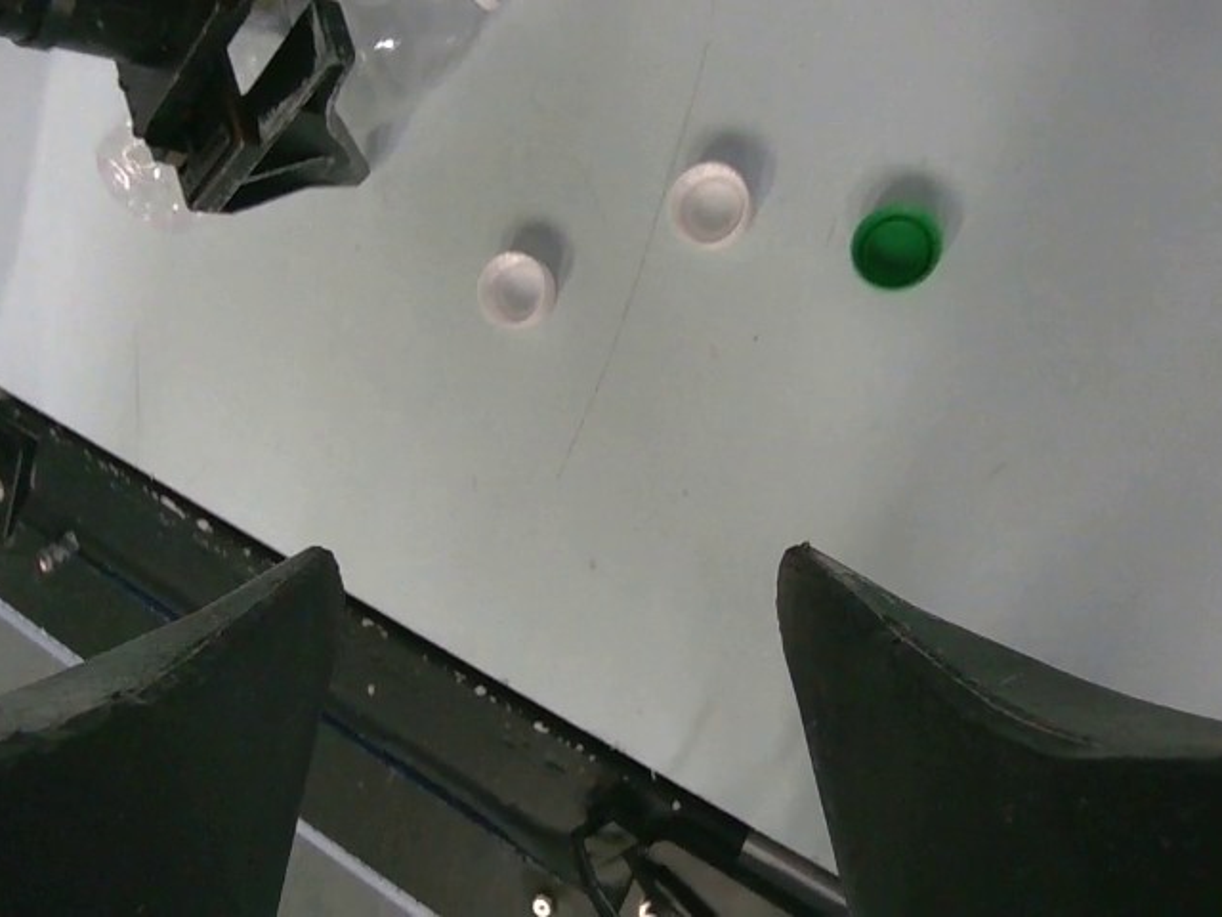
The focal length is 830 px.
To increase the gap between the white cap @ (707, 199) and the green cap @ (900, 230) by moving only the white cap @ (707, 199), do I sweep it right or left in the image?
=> Left.
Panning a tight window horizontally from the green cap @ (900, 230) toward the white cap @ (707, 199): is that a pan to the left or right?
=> Left.
